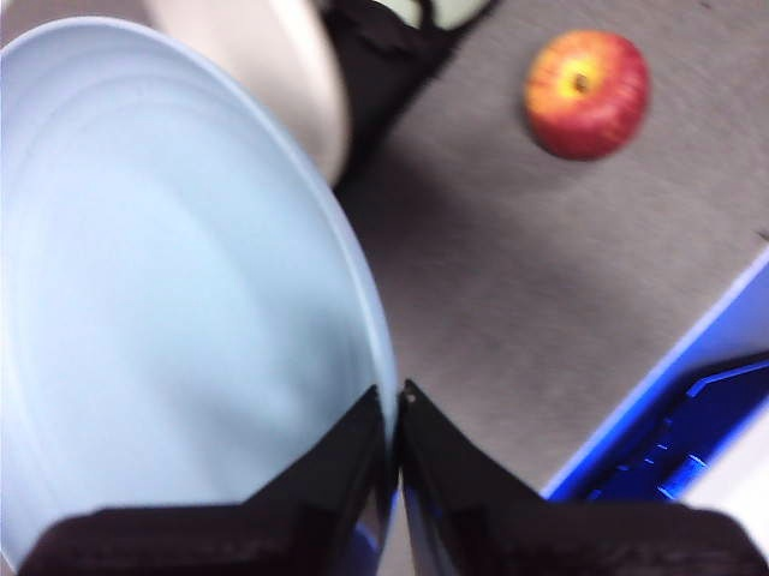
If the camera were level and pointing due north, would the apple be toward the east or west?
east
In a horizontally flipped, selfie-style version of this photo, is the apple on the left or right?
left
